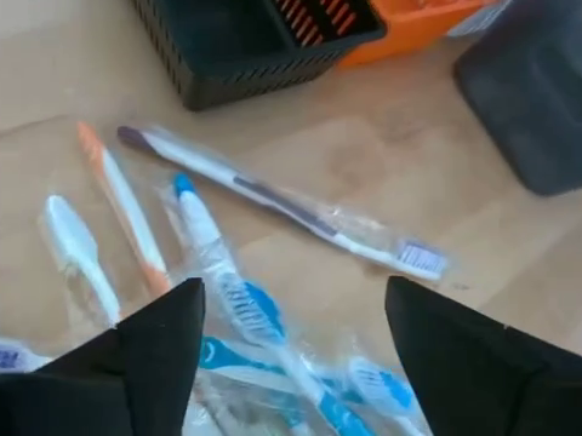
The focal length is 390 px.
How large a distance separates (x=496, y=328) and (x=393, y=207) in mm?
165

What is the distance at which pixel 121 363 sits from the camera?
0.194ft

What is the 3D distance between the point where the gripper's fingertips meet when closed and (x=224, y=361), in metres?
0.068

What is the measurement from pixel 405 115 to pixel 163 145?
0.164 meters

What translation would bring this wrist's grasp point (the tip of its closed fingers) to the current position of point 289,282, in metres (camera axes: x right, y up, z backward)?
(-0.002, -0.012, -0.085)

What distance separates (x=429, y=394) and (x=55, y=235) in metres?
0.143

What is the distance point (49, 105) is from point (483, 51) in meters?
0.272

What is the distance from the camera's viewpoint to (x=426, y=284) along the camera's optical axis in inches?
9.06

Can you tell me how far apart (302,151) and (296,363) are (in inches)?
4.57

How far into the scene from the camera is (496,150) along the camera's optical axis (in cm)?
29.4

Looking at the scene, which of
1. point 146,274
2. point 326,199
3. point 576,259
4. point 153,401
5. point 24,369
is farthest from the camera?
point 576,259

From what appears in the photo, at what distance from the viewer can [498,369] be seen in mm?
67

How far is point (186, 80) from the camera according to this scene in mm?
178

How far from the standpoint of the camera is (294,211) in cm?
20.5

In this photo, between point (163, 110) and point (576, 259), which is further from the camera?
point (576, 259)

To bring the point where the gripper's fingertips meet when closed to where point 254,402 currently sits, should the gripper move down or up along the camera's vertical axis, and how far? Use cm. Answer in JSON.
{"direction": "down", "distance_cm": 5.8}

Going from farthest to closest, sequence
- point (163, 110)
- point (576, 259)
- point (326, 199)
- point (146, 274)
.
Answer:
point (576, 259), point (326, 199), point (163, 110), point (146, 274)

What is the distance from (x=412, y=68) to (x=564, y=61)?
0.087 metres

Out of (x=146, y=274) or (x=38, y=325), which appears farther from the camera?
(x=146, y=274)

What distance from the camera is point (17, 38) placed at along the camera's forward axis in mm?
179

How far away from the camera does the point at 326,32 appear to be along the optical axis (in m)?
0.228

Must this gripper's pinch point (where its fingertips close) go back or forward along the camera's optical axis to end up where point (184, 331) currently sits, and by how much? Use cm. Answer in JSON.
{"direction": "back", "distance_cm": 2.5}

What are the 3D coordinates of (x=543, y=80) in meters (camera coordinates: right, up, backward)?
(0.155, 0.085, -0.255)

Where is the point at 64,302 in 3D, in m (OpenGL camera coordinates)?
(-0.092, -0.034, -0.152)

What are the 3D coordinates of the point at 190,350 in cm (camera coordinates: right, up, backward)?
(-2.3, -3.1, -8.9)

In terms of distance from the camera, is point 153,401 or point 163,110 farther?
point 163,110

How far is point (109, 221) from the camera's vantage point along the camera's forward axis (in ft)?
0.556
